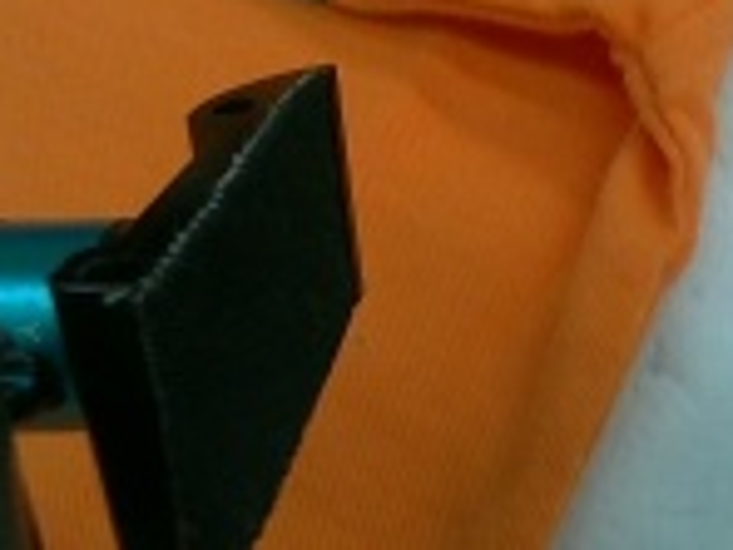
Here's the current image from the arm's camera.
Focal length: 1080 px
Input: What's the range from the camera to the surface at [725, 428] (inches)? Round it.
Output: 5 in
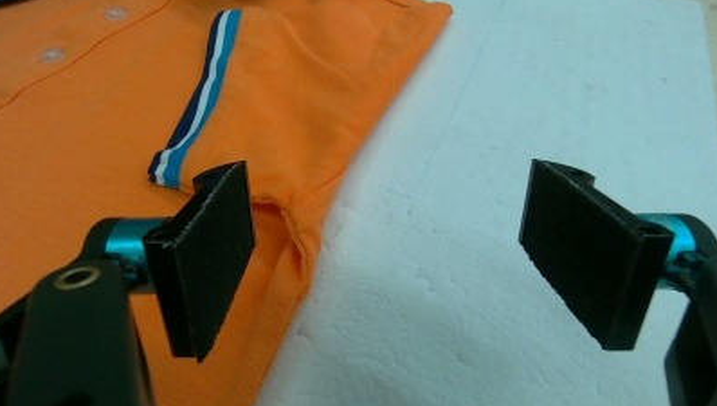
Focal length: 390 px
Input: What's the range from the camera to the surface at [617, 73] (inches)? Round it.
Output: 9 in
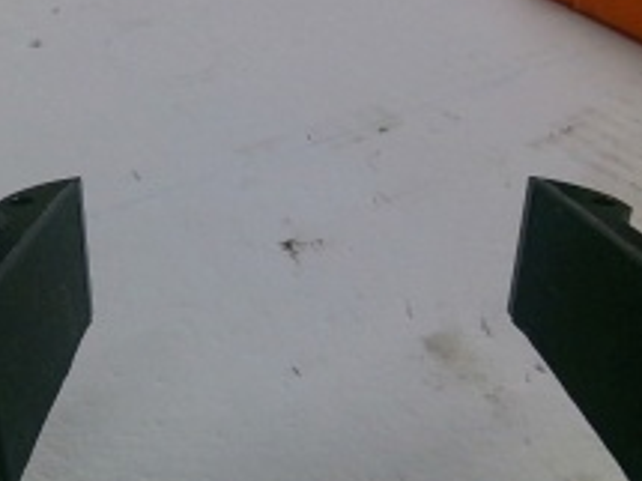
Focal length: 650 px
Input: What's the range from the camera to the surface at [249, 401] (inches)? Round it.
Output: 6 in
